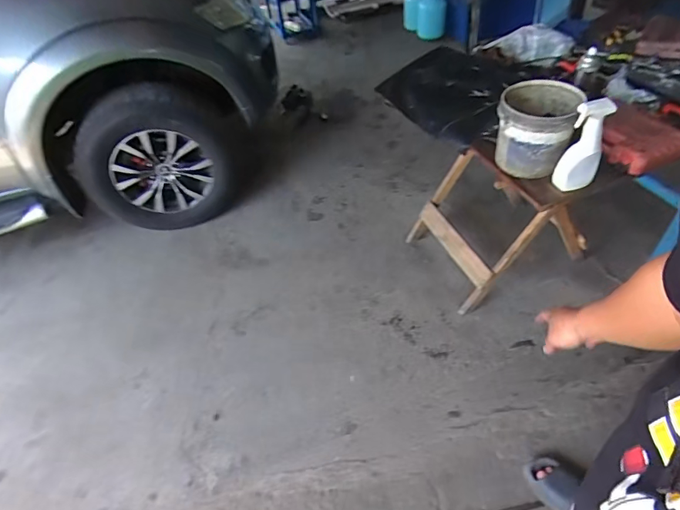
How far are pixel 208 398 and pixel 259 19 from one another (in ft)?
5.090

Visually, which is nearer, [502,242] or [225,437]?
[225,437]

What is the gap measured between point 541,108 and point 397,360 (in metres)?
0.987

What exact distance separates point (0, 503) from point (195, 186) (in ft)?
4.470

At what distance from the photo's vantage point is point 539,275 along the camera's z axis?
1.783 m

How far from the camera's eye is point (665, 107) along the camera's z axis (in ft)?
4.041

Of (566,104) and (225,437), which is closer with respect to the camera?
(566,104)

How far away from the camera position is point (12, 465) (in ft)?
4.747

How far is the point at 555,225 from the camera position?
166.7 cm

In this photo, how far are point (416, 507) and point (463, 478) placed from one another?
0.172 m

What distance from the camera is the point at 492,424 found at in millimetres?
1395

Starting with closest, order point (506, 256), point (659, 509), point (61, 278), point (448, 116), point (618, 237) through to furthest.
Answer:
point (659, 509)
point (448, 116)
point (506, 256)
point (618, 237)
point (61, 278)

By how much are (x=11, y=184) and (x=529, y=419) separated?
220.9cm

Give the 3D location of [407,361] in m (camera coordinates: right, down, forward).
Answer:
(0.262, 0.412, 1.584)

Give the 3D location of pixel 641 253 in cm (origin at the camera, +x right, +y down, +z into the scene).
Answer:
(126.6, -0.5, 172.8)

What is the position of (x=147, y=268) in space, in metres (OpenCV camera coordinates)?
(-0.959, 0.070, 2.047)

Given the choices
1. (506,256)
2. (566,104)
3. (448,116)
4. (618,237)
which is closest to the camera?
(566,104)

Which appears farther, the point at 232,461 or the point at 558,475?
the point at 232,461

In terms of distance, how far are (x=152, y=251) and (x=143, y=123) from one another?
65.5 cm

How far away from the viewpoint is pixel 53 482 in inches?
54.32

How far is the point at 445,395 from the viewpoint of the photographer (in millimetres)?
1482

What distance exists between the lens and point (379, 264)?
193.3cm

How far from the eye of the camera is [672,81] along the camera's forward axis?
1.318m
